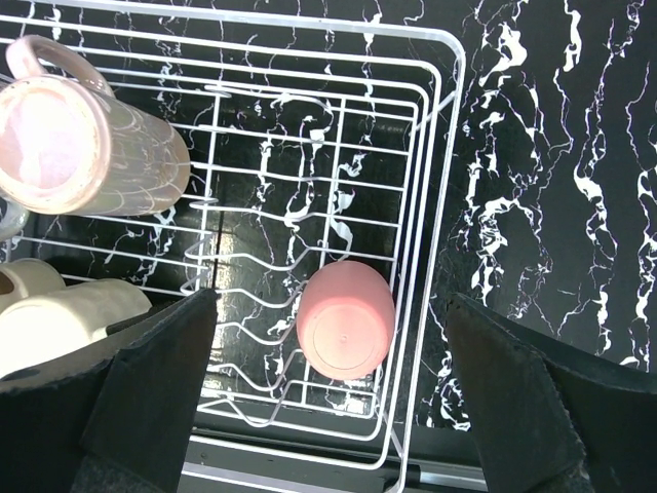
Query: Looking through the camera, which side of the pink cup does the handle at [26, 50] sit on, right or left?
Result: Left
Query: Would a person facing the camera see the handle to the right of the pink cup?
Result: Yes
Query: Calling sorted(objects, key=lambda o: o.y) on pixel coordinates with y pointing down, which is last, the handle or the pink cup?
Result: The pink cup
